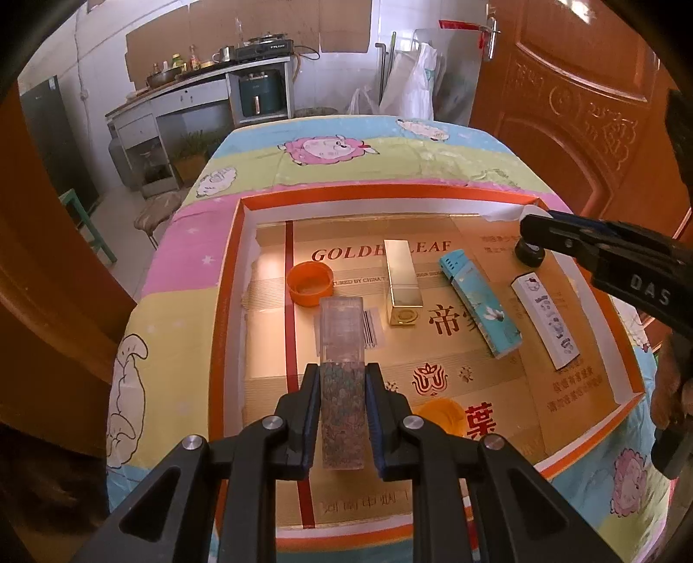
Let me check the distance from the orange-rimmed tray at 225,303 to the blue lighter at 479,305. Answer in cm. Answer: It's about 15.8 cm.
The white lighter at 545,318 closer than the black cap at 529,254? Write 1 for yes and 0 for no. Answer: 1
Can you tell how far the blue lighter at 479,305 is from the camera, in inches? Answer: 6.2 in.
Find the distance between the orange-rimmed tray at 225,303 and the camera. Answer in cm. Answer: I'd estimate 14.6 cm.
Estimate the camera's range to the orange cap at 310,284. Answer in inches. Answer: 7.0 in or so.
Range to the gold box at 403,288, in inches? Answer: Close to 6.1 in.
